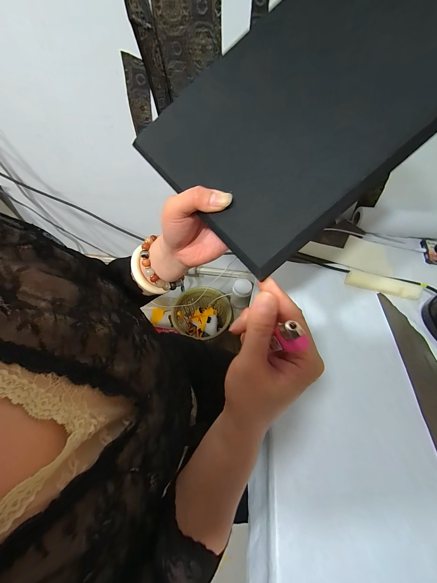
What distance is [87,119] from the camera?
0.60 metres

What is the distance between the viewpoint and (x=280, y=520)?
0.30m

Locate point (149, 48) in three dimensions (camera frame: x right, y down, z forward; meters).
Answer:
(-0.122, -0.429, 0.389)

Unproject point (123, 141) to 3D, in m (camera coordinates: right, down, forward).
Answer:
(-0.282, -0.446, 0.655)

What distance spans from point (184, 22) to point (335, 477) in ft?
2.45

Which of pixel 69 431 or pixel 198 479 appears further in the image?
pixel 198 479

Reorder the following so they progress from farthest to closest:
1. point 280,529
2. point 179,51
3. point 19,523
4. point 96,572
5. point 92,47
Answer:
point 92,47 > point 179,51 > point 280,529 > point 96,572 > point 19,523

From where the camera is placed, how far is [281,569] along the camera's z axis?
0.28 meters

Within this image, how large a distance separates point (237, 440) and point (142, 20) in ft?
2.05

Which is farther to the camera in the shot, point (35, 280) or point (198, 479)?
point (198, 479)

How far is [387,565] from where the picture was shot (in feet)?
0.91

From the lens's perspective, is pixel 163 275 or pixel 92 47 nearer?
pixel 163 275

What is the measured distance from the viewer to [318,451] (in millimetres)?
342

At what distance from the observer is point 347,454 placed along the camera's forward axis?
1.089 ft

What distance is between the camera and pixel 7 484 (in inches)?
5.46

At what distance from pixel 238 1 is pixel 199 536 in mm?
694

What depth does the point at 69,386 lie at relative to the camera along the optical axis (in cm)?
19.2

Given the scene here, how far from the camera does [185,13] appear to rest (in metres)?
0.36

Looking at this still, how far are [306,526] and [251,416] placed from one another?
0.27 metres

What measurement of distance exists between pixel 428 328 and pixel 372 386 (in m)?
0.20

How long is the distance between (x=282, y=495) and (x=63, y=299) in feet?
1.28

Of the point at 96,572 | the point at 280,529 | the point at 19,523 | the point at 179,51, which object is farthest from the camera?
the point at 179,51

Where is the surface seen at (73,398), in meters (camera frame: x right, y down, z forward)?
(-0.126, 0.093, 0.192)
